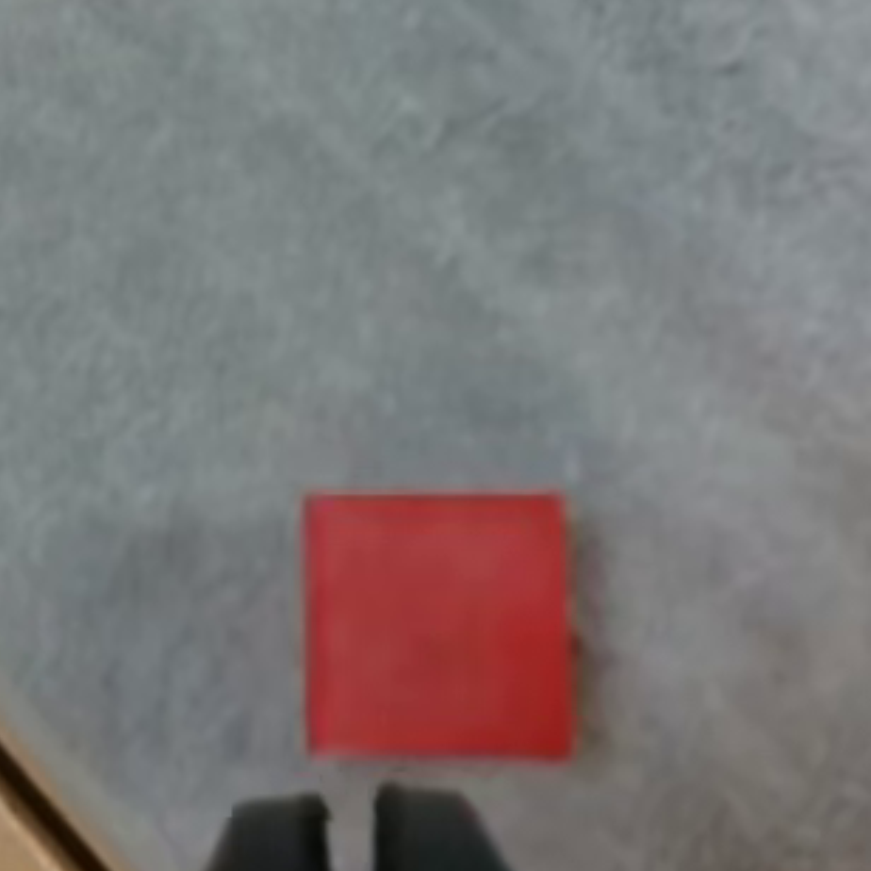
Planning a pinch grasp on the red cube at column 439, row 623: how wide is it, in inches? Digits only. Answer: 1.5
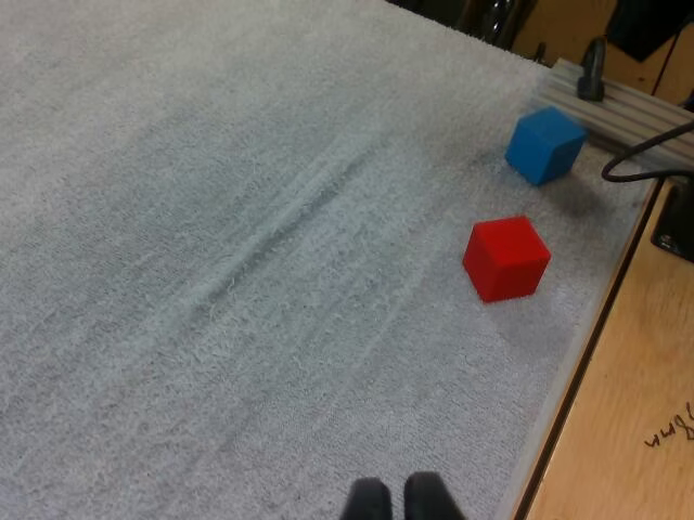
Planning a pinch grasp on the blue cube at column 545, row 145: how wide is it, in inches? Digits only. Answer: 2.2
